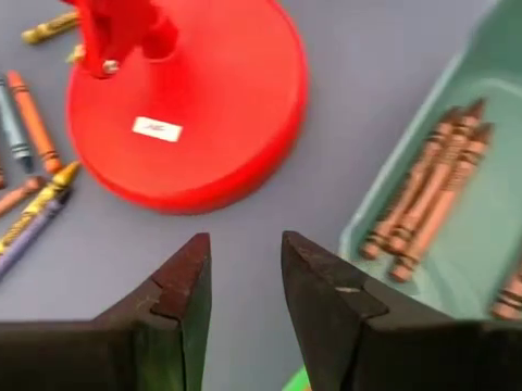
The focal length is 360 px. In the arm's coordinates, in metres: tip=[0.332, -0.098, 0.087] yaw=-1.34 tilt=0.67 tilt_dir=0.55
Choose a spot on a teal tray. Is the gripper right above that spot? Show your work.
Teal tray: at (506, 129)
Spot straight below the gripper: (272, 271)
Error right in the picture ≈ 0.121 m
Error up in the picture ≈ 0.067 m
Picture right, in the arm's axes = (cos(yaw), sin(yaw)) = (cos(-1.34), sin(-1.34)) = (0.229, -0.973)
Picture up, in the arm's axes = (-sin(yaw), cos(yaw)) = (0.973, 0.229)
Move = error right · picture right + error up · picture up = 0.121 · (0.229, -0.973) + 0.067 · (0.973, 0.229) = (0.093, -0.102) m
Goal = tip + move = (0.332, -0.098) + (0.093, -0.102) = (0.425, -0.200) m
Distance to move = √(0.093² + (-0.102)²) = 0.138 m
Lined up (within 0.02 m)? 0.138 ≥ 0.02, so no
